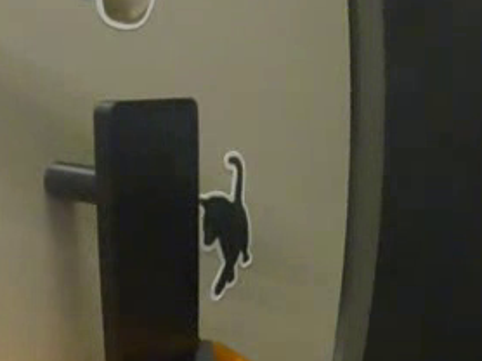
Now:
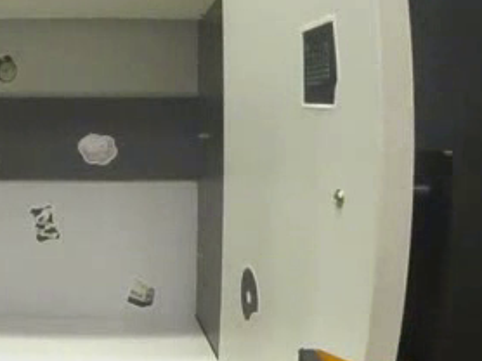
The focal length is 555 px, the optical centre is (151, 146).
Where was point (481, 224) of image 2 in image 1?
out of view
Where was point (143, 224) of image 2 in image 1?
hidden
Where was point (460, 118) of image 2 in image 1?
out of view
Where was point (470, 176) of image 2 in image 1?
out of view
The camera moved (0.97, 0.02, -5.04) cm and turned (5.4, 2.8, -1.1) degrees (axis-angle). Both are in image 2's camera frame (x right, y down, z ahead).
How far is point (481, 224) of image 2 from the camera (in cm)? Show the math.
Same point in image 1: out of view, so can't triangulate
Estimated depth: about 40.9 cm
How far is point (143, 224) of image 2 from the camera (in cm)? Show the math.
Same point in image 1: hidden, so can't triangulate
Estimated depth: about 31.8 cm
